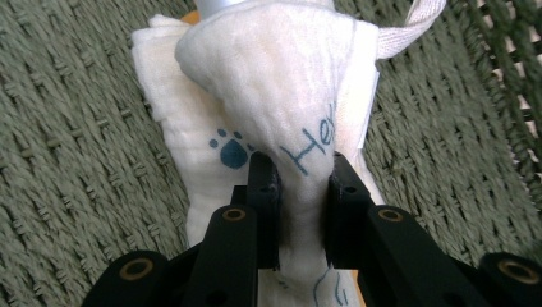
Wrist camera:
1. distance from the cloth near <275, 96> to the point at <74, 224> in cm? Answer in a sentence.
The distance is about 11 cm.
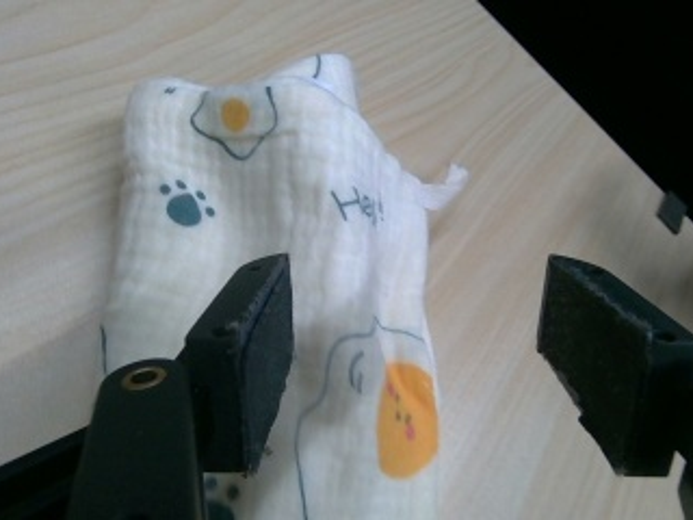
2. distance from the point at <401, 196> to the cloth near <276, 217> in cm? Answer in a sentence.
The distance is about 6 cm.
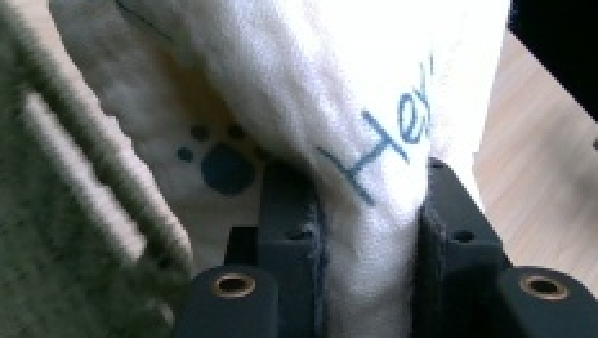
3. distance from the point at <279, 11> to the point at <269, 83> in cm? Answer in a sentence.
The distance is about 1 cm.
